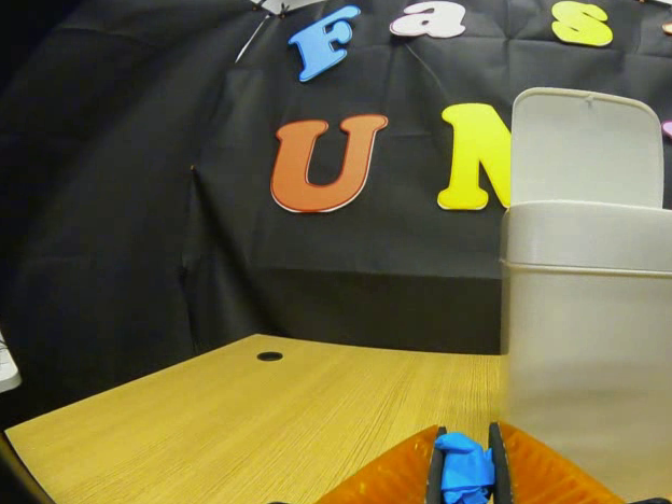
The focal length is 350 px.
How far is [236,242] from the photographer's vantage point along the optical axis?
2.746 feet

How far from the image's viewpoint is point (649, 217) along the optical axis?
124 millimetres

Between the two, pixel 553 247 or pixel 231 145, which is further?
pixel 231 145

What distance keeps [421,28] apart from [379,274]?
76.9 cm

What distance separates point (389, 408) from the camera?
0.42m

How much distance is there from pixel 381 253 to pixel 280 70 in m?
0.70

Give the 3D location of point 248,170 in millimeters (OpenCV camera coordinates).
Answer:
(-240, -231, 851)

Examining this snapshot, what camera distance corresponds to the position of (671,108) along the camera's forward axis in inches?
18.12

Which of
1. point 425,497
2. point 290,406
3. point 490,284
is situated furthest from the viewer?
point 490,284

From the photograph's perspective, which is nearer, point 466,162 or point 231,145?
point 466,162

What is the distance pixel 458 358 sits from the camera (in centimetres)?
59.9

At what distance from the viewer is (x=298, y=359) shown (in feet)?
2.06

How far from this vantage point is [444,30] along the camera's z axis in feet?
2.41

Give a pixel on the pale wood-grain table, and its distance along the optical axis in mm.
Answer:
[218, 429], 364 mm

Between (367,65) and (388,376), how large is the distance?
84.2 centimetres

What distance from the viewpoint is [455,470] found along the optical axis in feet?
0.31

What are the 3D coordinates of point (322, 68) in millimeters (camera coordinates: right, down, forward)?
(-95, -581, 860)

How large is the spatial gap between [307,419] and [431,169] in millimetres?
588
